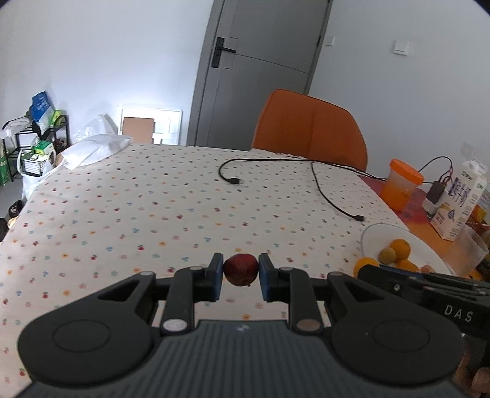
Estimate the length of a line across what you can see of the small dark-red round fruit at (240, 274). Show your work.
True size ≈ 2.2 cm
Endpoints: (240, 253), (240, 286)
Size in the image = 286 − 253 = 33 px
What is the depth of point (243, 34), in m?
1.281
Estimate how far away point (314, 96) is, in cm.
157.7
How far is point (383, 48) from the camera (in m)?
0.865
